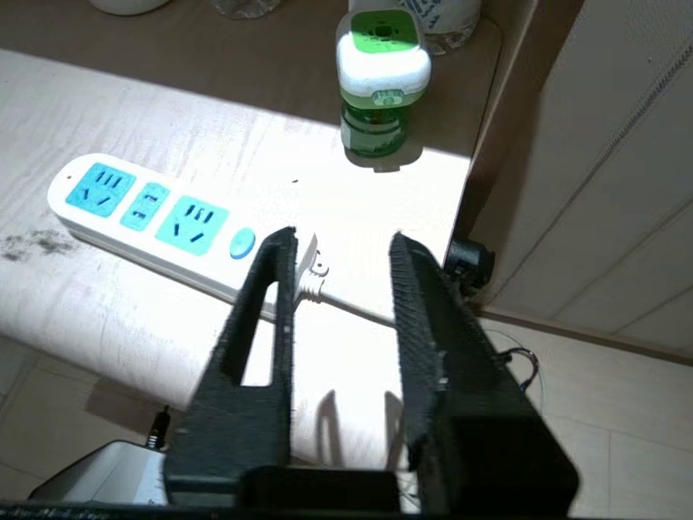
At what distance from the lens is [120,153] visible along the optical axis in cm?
33.8

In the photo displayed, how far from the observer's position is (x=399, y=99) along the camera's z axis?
0.861 feet

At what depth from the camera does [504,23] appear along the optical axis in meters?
0.373

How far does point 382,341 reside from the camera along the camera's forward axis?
26.7 centimetres

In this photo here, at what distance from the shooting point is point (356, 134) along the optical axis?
301 millimetres

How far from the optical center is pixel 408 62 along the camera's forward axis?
25.1 cm
